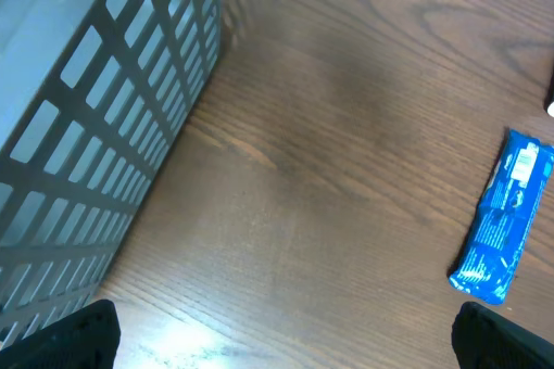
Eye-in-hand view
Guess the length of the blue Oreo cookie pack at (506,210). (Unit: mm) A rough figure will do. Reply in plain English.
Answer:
186mm or so.
